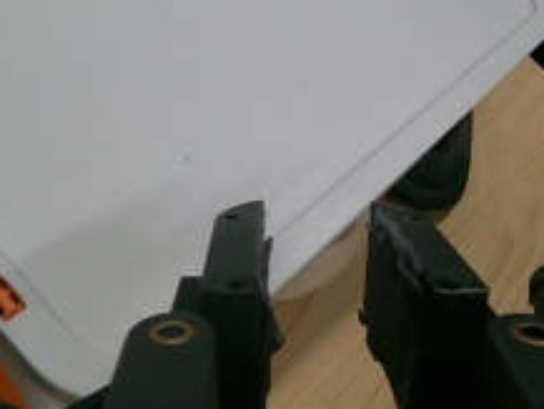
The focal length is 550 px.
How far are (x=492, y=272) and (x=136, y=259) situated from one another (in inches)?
12.73

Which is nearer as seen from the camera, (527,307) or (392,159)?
(392,159)

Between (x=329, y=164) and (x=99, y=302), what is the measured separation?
0.072 m

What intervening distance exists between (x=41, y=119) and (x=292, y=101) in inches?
2.65

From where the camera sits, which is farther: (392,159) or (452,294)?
(392,159)

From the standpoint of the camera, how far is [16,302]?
0.338 feet

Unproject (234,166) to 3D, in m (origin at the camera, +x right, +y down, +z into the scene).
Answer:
(-0.010, -0.009, 0.140)

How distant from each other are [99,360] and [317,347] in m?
0.218

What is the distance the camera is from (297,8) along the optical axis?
0.177 metres

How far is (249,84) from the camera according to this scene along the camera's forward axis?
6.12 inches

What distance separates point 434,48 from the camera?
191 mm

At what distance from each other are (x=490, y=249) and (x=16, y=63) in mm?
346

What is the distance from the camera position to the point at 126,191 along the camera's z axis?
0.416 ft

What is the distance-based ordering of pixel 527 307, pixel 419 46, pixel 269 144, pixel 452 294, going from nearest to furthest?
pixel 452 294 → pixel 269 144 → pixel 419 46 → pixel 527 307

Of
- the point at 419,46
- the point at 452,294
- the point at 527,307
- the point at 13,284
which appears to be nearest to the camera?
the point at 452,294

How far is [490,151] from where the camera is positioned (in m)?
0.446

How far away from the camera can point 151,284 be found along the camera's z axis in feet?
0.385

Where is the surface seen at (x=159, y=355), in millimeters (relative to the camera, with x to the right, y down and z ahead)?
(-14, 19, 66)

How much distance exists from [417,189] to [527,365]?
0.310 meters

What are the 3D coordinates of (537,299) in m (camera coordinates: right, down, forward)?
(0.127, 0.046, 0.258)

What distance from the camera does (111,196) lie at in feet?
0.409

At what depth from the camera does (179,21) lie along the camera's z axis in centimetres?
15.7

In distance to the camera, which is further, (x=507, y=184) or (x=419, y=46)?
(x=507, y=184)
